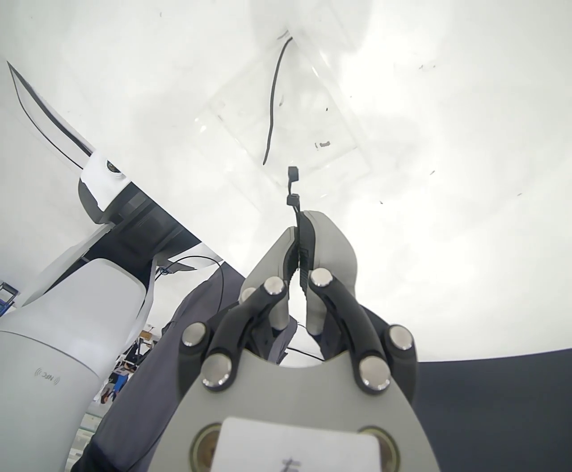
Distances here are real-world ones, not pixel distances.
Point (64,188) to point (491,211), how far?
2.160 meters.
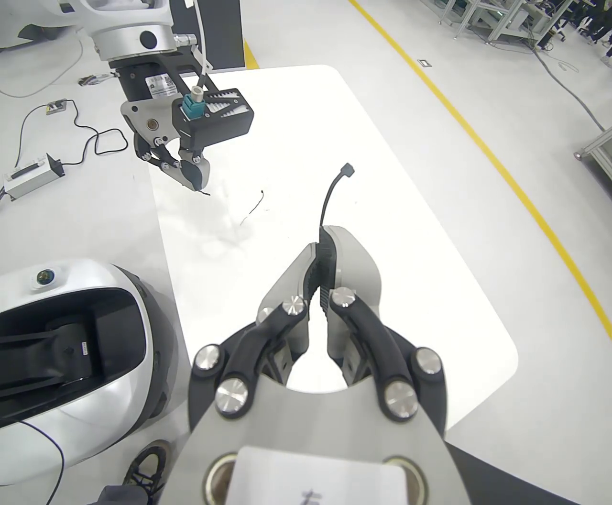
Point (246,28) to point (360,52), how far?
1.063 meters.
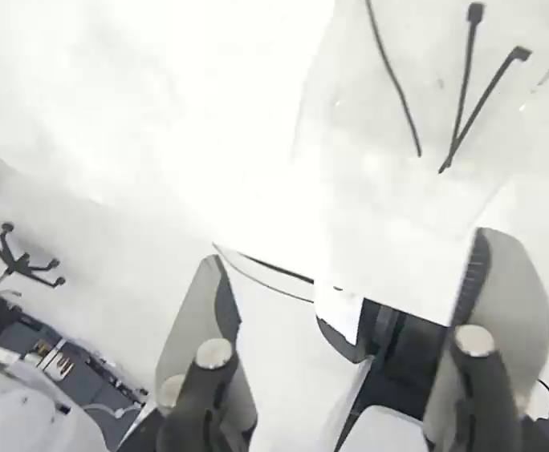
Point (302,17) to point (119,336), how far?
3.623 meters.
